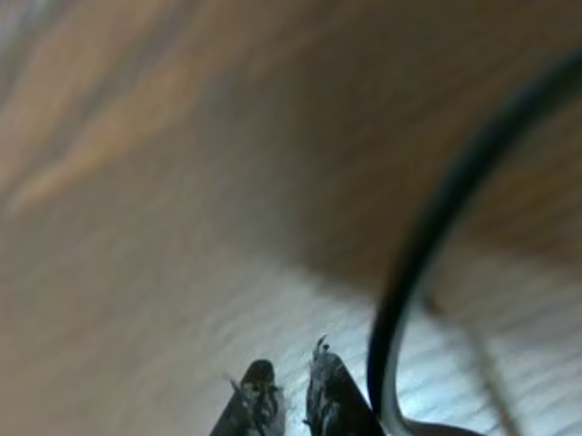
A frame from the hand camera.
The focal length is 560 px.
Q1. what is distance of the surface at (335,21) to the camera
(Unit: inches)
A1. Around 4.6 inches

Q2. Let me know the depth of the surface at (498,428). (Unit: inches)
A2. Around 4.7 inches

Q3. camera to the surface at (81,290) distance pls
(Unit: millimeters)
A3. Around 146 millimeters

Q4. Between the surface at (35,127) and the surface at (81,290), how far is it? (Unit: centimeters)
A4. Around 4.4 centimeters

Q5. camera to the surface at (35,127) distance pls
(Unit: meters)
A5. Around 0.143 meters

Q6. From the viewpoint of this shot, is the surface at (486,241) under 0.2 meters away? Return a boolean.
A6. True

